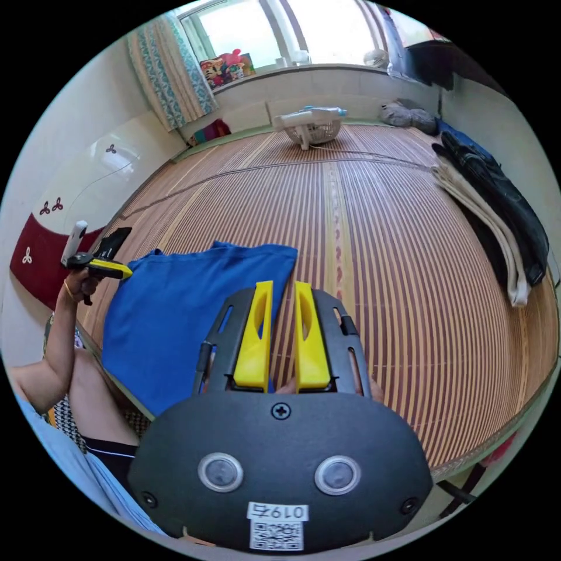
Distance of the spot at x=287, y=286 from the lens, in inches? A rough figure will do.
about 12 inches
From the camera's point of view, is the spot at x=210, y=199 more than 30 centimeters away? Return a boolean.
true
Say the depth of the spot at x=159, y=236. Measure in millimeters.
about 532 millimeters
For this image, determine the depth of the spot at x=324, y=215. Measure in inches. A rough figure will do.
about 15 inches
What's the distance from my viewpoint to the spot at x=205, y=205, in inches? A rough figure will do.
about 21 inches
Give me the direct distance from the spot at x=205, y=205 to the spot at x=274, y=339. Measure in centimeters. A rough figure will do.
about 55 centimeters
